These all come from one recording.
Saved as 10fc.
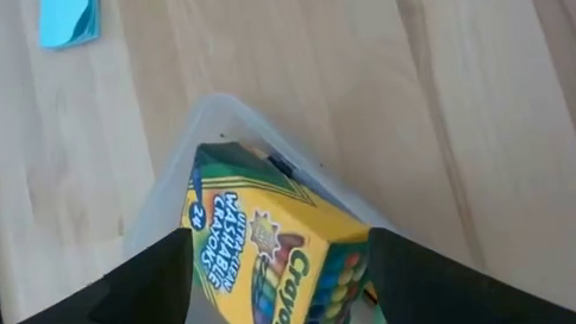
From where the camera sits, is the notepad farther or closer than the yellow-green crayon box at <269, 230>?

farther

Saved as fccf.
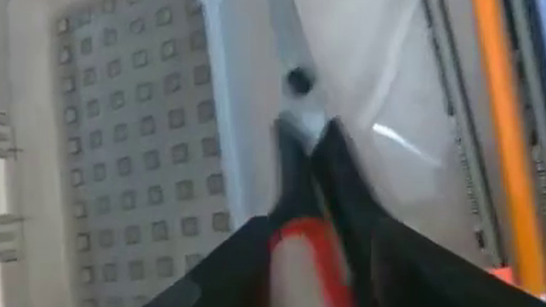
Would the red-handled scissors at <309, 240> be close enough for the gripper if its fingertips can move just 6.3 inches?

yes

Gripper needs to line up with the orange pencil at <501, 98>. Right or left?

right

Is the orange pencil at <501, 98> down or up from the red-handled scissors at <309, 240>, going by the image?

up

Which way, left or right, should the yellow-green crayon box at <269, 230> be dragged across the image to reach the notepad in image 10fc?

left

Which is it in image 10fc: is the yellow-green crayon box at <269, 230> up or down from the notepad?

down

